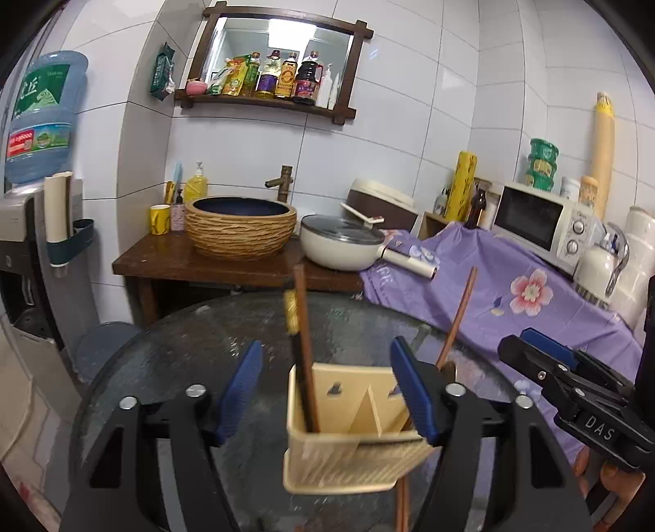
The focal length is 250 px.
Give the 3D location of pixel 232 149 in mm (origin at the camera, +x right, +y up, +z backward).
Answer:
(-398, 530, -907)

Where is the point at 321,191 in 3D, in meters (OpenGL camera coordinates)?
(-0.024, 0.378, -1.083)

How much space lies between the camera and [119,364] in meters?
0.285

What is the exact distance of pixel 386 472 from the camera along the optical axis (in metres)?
0.185

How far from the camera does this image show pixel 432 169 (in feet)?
3.750

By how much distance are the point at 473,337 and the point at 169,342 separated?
0.752 metres

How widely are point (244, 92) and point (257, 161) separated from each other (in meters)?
0.314

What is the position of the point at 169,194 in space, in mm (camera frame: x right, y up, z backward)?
(-649, 338, -851)

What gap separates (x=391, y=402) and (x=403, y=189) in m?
1.136

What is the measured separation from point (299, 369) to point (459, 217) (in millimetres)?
1154

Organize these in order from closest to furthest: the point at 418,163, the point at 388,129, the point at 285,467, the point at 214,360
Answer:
the point at 285,467 < the point at 214,360 < the point at 388,129 < the point at 418,163

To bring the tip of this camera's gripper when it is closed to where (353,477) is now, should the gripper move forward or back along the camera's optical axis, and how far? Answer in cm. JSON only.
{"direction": "forward", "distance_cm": 5.4}

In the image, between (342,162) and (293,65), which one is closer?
(293,65)

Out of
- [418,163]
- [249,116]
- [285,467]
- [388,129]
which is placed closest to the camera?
[285,467]

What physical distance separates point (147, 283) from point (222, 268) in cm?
25.8

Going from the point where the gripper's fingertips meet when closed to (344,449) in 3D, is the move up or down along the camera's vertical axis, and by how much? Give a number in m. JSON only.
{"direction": "down", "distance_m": 0.087}

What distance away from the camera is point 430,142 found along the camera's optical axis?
107.5 cm

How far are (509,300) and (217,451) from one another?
87.8 centimetres

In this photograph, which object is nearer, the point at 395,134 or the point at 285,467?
the point at 285,467

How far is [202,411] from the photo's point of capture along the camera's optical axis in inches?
2.66

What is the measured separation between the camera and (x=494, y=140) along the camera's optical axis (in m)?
0.923

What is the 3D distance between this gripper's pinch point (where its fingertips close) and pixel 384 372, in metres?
0.106

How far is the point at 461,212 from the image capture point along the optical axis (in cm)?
105.8

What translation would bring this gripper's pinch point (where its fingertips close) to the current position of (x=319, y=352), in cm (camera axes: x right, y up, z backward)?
(-1.3, -10.5, -31.2)

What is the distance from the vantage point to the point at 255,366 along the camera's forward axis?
0.105m

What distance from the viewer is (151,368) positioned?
1.013ft
